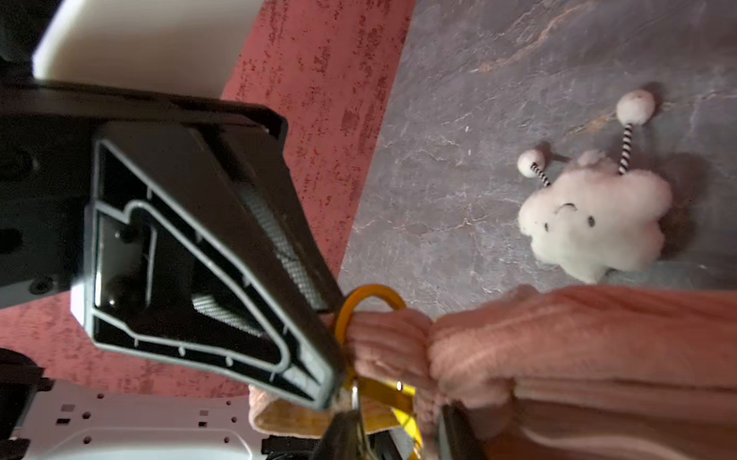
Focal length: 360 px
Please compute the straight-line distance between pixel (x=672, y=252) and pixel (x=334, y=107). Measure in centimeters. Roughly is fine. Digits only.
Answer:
54
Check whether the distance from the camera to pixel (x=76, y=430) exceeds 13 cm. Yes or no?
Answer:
Yes.
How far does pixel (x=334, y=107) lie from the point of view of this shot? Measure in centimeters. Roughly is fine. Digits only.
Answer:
64
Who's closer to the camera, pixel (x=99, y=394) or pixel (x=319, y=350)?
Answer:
pixel (x=319, y=350)
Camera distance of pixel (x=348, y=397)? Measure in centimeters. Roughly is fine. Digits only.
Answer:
9
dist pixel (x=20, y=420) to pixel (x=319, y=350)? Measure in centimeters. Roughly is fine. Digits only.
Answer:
35
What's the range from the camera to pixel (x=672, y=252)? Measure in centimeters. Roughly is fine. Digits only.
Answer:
21
